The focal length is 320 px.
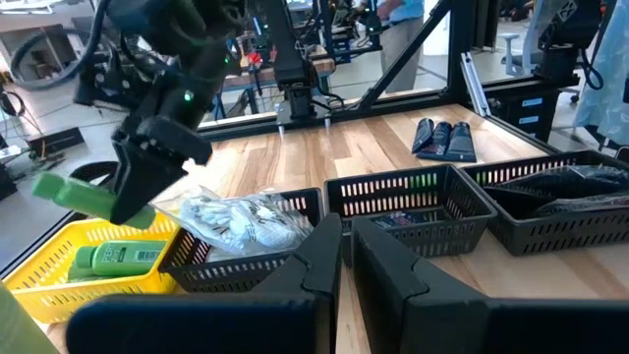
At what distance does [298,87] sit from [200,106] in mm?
412

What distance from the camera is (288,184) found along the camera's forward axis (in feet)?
1.673

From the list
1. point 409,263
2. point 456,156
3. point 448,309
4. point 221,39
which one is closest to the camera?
point 448,309

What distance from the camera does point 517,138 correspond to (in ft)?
1.748

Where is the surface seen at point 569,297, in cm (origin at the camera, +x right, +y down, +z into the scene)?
(20.5, 9.5, 25.6)

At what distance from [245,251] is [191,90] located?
0.164m

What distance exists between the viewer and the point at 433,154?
51.4 centimetres

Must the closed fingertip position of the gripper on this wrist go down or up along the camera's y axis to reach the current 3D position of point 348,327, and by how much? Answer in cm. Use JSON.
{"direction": "down", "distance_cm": 10.3}

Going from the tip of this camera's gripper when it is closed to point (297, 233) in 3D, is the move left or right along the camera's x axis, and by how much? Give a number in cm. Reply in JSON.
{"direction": "left", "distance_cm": 3.0}

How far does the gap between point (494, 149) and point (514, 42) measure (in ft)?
9.414

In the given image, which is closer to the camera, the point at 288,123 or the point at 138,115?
the point at 138,115

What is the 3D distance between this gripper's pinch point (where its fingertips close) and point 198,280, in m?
0.234

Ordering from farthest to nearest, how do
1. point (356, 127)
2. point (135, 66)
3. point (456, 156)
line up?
point (356, 127) → point (456, 156) → point (135, 66)

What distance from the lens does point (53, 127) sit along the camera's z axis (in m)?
3.898

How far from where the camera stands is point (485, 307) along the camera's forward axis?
0.037 m

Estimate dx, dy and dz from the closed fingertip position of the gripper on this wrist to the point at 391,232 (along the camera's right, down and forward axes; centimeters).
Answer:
(5.8, 2.8, 18.0)

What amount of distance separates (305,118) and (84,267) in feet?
1.730

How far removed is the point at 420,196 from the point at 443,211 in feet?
0.107

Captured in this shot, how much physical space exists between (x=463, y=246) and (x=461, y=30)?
0.550m

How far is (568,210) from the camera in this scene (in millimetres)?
273

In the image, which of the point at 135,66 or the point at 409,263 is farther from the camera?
the point at 135,66

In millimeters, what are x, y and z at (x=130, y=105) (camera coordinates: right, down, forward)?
(-169, -68, 286)

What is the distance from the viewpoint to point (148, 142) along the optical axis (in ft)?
0.904

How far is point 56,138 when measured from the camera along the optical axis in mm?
3650

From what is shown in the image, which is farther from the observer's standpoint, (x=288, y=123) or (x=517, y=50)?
(x=517, y=50)

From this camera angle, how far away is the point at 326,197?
0.359m

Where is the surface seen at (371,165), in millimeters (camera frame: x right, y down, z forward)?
(91, -25, 527)
